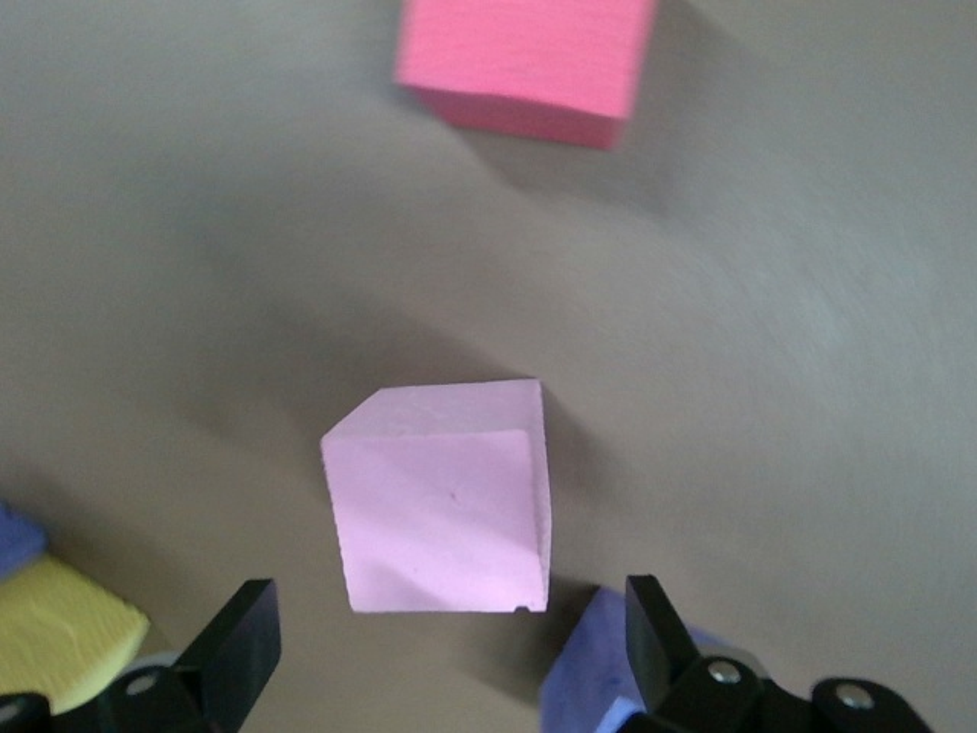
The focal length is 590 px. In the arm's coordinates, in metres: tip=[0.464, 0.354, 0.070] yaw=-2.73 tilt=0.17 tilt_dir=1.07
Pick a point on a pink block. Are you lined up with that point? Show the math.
Pink block: pixel (435, 469)
Spot straight below the gripper: (457, 571)
Gap right in the picture ≈ -0.005 m
Gap up in the picture ≈ 0.031 m
Picture right, in the arm's axes = (cos(yaw), sin(yaw)) = (cos(-2.73), sin(-2.73)) = (-0.916, -0.400)
Picture up, in the arm's axes = (-sin(yaw), cos(yaw)) = (0.400, -0.916)
Move = gap right × picture right + gap up × picture up = -0.005 × (-0.916, -0.400) + 0.031 × (0.400, -0.916) = (0.017, -0.026) m
Target = tip + move = (0.464, 0.354) + (0.017, -0.026) = (0.481, 0.328) m
Length of the move = √(0.017² + (-0.026)²) = 0.031 m
Lined up (within 0.02 m)? 0.031 ≥ 0.02, so no
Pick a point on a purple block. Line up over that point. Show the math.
Purple block: pixel (22, 538)
Spot straight below the gripper: (457, 571)
Gap right in the picture ≈ -0.208 m
Gap up in the picture ≈ -0.035 m, ignoring height (the point only appears above the landing spot because of the viewpoint)
Picture right, in the arm's axes = (cos(yaw), sin(yaw)) = (cos(-2.73), sin(-2.73)) = (-0.916, -0.400)
Picture up, in the arm's axes = (-sin(yaw), cos(yaw)) = (0.400, -0.916)
Move = gap right × picture right + gap up × picture up = -0.208 × (-0.916, -0.400) + (-0.035) × (0.400, -0.916) = (0.177, 0.115) m
Target = tip + move = (0.464, 0.354) + (0.177, 0.115) = (0.641, 0.469) m
Length of the move = √(0.177² + 0.115²) = 0.211 m
Lined up to begin with (within 0.02 m)? 0.211 ≥ 0.02, so no
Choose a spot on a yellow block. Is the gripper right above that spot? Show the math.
Yellow block: pixel (69, 634)
Spot straight below the gripper: (457, 571)
Gap right in the picture ≈ -0.174 m
Gap up in the picture ≈ -0.067 m
Picture right, in the arm's axes = (cos(yaw), sin(yaw)) = (cos(-2.73), sin(-2.73)) = (-0.916, -0.400)
Picture up, in the arm's axes = (-sin(yaw), cos(yaw)) = (0.400, -0.916)
Move = gap right × picture right + gap up × picture up = -0.174 × (-0.916, -0.400) + (-0.067) × (0.400, -0.916) = (0.133, 0.131) m
Target = tip + move = (0.464, 0.354) + (0.133, 0.131) = (0.597, 0.485) m
Length of the move = √(0.133² + 0.131²) = 0.187 m
Lined up (within 0.02 m)? 0.187 ≥ 0.02, so no
